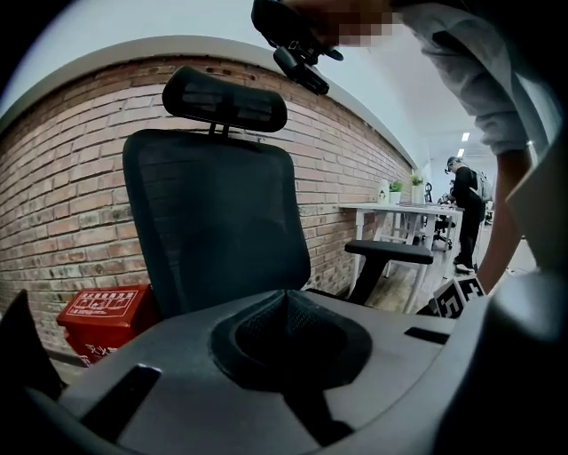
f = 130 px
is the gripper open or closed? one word open
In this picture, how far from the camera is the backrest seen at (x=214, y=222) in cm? ~30.4 centimetres
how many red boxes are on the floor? one
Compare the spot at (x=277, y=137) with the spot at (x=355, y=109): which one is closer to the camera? the spot at (x=277, y=137)
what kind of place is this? an office with a brick wall
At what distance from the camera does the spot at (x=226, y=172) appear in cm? ~34.5 centimetres
